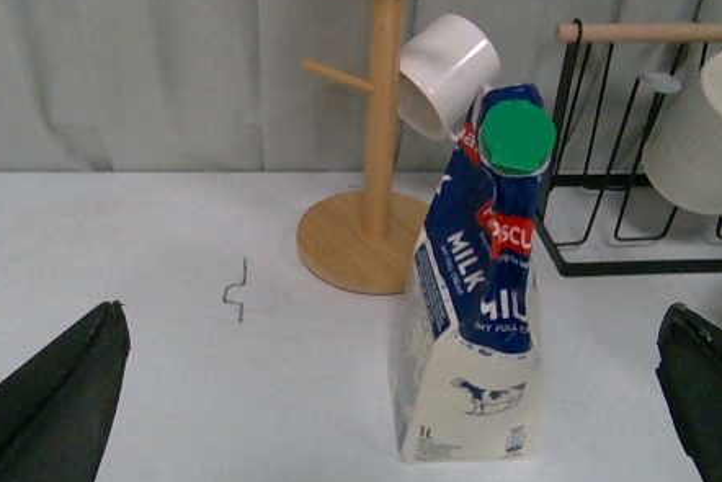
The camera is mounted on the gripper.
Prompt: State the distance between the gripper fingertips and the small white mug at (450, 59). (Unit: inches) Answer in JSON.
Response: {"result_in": 14.9}

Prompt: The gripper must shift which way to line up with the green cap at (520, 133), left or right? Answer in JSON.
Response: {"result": "right"}

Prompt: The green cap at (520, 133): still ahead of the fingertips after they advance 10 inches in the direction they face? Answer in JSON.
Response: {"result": false}

